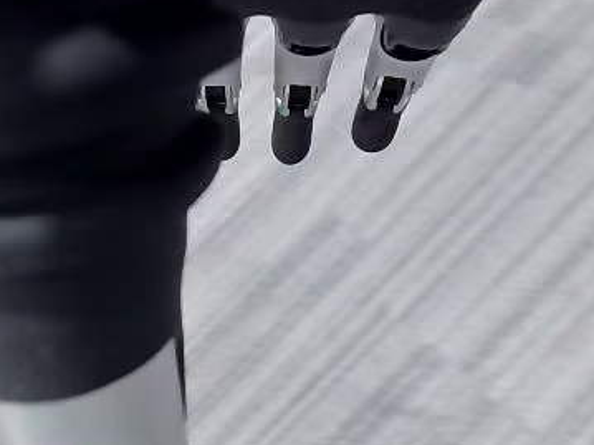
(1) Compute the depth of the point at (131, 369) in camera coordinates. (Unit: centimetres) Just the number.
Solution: 7.1
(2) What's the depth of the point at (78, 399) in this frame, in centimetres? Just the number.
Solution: 6.9
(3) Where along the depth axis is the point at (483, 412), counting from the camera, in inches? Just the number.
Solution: 21.9
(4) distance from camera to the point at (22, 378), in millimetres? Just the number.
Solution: 65
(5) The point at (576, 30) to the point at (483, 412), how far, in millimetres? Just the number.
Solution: 537
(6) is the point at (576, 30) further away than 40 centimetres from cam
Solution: yes
